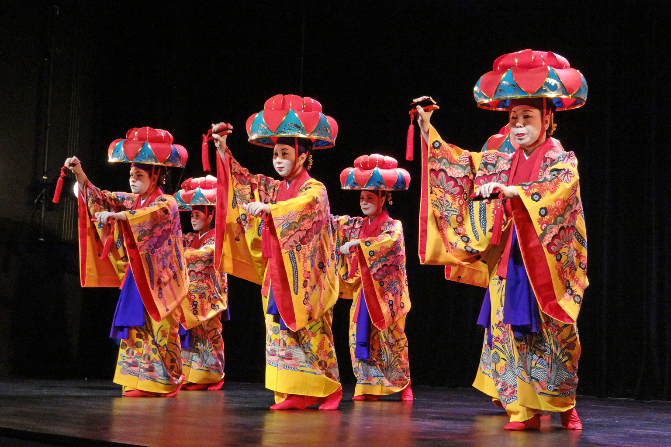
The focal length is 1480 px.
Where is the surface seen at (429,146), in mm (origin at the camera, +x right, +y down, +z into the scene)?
(430, -350, 6781)

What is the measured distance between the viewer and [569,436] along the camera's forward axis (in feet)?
20.2

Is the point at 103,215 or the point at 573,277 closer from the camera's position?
the point at 573,277

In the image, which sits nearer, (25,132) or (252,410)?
(252,410)

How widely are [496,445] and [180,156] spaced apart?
15.5ft

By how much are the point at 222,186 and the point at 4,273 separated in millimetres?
4737

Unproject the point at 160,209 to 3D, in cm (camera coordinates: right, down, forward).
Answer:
(-109, -9, 923)

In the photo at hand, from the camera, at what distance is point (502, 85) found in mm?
6641

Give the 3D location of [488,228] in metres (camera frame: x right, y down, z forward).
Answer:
(0.69, 0.02, 6.71)

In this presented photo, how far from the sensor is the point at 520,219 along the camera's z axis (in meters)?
6.27

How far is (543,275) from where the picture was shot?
624 cm

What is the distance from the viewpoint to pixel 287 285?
25.7ft

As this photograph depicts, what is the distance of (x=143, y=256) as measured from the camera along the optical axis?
29.8ft

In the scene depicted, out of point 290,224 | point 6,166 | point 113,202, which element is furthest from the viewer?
point 6,166

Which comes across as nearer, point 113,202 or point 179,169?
point 113,202

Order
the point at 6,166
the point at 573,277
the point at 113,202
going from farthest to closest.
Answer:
the point at 6,166 > the point at 113,202 > the point at 573,277

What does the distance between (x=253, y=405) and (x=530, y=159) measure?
276 centimetres

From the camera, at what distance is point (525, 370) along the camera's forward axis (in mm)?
6410

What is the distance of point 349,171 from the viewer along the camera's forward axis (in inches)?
420

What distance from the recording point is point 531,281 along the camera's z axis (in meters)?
6.25

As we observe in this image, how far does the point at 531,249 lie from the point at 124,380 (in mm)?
3681

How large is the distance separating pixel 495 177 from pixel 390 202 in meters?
4.07

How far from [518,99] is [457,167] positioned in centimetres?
42
